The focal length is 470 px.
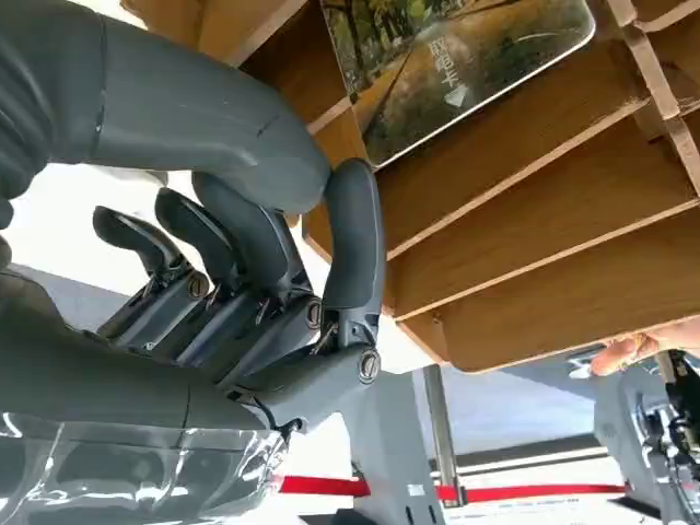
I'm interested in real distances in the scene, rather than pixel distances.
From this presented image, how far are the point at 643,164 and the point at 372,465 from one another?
136.8cm

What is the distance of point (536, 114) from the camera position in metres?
0.130

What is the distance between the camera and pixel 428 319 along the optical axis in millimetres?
191

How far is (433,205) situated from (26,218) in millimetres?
248

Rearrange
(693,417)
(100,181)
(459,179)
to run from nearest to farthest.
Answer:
(459,179)
(100,181)
(693,417)

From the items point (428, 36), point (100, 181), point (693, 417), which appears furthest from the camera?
point (693, 417)

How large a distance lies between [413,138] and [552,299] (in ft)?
0.292

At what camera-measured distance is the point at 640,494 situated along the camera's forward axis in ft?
9.047

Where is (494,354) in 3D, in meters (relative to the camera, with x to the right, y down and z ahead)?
(0.053, 0.034, 0.174)

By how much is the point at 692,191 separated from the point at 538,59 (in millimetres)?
62

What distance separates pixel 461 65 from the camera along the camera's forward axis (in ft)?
0.342

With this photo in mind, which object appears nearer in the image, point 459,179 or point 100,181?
point 459,179

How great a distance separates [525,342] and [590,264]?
0.113 feet

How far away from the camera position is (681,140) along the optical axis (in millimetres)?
115

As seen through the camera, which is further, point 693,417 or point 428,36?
point 693,417

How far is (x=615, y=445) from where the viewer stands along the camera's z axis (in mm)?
2958

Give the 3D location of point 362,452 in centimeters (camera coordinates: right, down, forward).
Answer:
(3.6, 56.2, 139.7)

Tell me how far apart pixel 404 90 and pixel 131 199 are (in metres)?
0.198

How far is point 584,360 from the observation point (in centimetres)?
335.4

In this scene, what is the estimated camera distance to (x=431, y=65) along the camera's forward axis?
107 mm

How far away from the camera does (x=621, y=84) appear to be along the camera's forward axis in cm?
11.6

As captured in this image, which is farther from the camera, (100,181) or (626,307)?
(100,181)

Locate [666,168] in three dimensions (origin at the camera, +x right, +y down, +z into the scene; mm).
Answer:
(87, -26, 131)
